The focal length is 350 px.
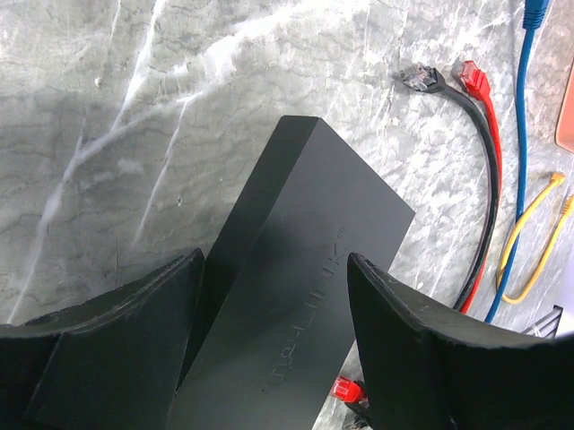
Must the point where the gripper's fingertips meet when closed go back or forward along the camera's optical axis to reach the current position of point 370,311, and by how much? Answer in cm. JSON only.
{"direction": "back", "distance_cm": 4.2}

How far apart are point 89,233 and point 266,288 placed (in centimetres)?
7.0

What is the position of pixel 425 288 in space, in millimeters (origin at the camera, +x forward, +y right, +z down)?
(295, 118, 60)

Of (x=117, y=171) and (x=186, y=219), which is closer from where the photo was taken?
(x=117, y=171)

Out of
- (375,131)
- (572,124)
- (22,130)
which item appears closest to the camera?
(22,130)

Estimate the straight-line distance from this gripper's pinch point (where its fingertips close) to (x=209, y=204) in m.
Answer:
0.04

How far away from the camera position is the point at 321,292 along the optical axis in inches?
6.68

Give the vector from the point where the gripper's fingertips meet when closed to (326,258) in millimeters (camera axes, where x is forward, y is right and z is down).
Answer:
(17, 25, 2)

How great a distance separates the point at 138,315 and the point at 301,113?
0.12 meters

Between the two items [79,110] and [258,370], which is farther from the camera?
[258,370]

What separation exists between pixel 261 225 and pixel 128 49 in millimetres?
77

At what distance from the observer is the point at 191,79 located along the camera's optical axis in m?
0.13

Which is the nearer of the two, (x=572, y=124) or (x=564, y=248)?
(x=572, y=124)

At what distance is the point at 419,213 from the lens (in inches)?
10.19

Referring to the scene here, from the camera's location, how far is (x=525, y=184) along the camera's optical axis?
1.214 feet

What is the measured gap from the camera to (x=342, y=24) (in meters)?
0.17

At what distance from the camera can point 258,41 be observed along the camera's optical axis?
0.15 meters

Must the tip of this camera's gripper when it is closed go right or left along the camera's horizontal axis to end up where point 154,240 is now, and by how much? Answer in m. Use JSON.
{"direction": "left", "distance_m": 0.046}

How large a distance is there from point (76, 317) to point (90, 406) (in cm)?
1.9

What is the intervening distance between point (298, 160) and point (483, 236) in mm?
284

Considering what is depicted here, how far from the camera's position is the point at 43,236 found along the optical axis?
0.379 feet

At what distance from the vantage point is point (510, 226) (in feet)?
1.27

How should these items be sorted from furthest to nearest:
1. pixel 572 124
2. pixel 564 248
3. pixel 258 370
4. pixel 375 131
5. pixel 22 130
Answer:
pixel 564 248, pixel 572 124, pixel 375 131, pixel 258 370, pixel 22 130

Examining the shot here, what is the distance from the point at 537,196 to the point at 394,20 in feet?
1.01

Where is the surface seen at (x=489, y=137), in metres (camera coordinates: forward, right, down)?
(0.294, 0.172, -0.068)

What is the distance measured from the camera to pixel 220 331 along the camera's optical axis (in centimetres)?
13.8

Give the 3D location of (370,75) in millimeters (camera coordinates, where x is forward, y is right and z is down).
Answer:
(193, 47, -78)
